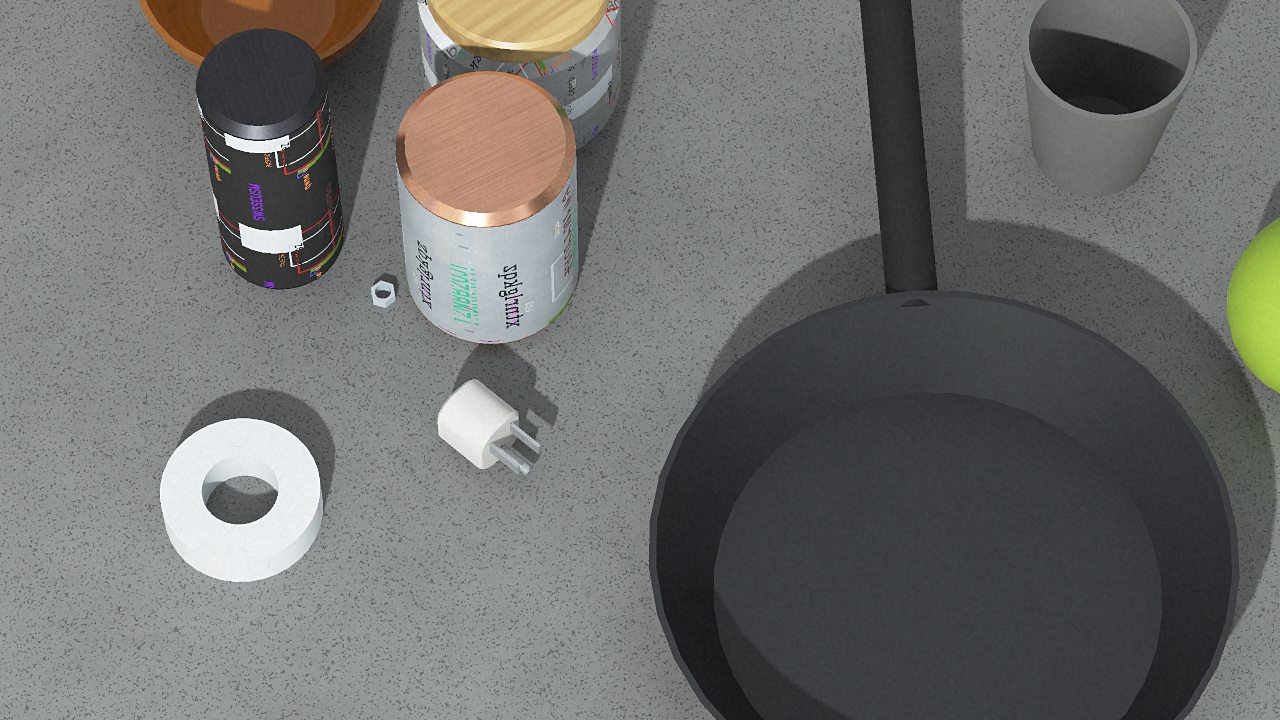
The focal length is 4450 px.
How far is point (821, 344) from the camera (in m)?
1.861
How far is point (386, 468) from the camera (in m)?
1.872
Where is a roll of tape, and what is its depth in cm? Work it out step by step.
Location: (255, 539)
Opposite edges: (228, 420), (255, 579)
Size in pixels = √((255 − 228)² + (579 − 420)²) = 161 px
Physical size ≈ 7.0 cm
Distance from the camera = focal length × physical size / size in pixels = 4450 × 7.0 / 161 = 193.5 cm
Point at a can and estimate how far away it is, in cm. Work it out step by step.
Location: (271, 157)
Opposite edges: (209, 169), (334, 148)
Size in pixels = √((334 − 209)² + (169 − 148)²) = 127 px
Physical size ≈ 5.2 cm
Distance from the camera = focal length × physical size / size in pixels = 4450 × 5.2 / 127 = 182.2 cm
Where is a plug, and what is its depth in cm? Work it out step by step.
Location: (483, 428)
Opposite edges: (447, 399), (532, 467)
Size in pixels = √((532 − 447)² + (467 − 399)²) = 109 px
Physical size ≈ 4.6 cm
Distance from the camera = focal length × physical size / size in pixels = 4450 × 4.6 / 109 = 187.8 cm
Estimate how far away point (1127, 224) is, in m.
1.928
